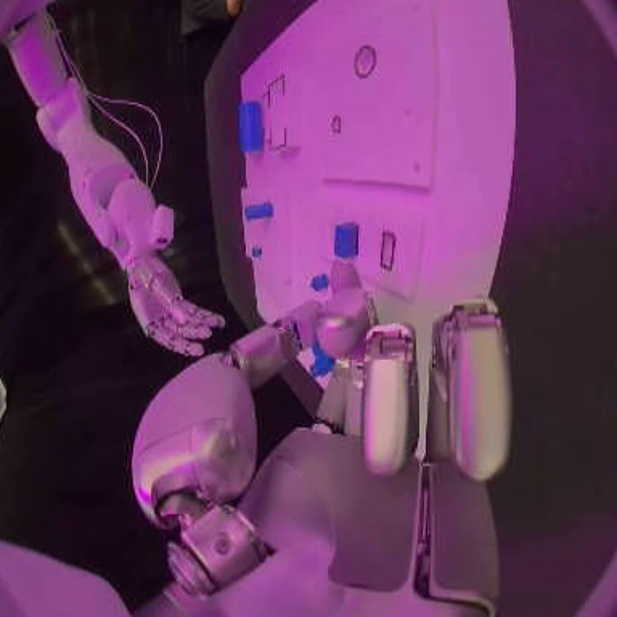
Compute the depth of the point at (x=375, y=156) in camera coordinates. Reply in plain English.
The point at (x=375, y=156) appears at a camera distance of 5.8 inches.
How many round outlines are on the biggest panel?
There is one clearly round outline on it.
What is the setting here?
A robot's hand is reaching over a pale table lit in purple, with a dark floor around it.
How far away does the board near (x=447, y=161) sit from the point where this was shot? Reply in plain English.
The board near (x=447, y=161) sits 4.4 inches from the camera.
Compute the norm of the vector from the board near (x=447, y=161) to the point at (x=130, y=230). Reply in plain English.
The straight-line distance between the board near (x=447, y=161) and the point at (x=130, y=230) is 14.3 inches.
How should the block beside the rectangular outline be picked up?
Pinch it gently by opposite sides with the fingertips and lift it straight up, without bumping the panel.
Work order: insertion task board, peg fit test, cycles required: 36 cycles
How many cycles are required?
36 cycles
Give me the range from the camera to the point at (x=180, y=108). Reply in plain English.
The camera's distance to the point at (x=180, y=108) comes out to 31.3 inches.
